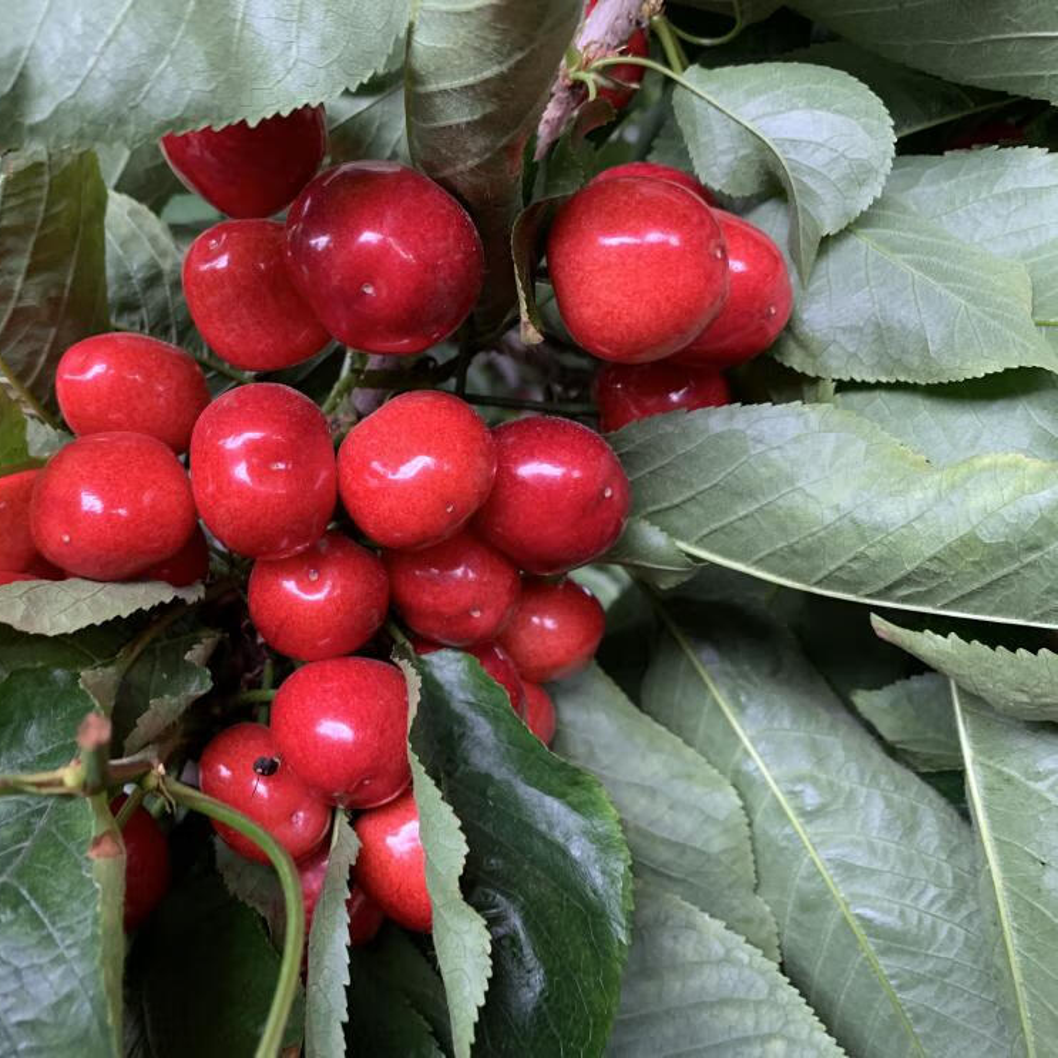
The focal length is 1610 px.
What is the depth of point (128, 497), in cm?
18.8
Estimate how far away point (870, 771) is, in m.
0.22
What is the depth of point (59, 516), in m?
0.19
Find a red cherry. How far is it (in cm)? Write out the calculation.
Position in the image: (383, 257)
Endpoints: (305, 188), (460, 322)
Span in pixels = sqrt((460 - 305)^2 + (322 - 188)^2) = 205 px
Actual span: about 2.3 cm
Depth = focal length * actual span / span in pixels = 1610 * 2.3 / 205 = 18.1 cm
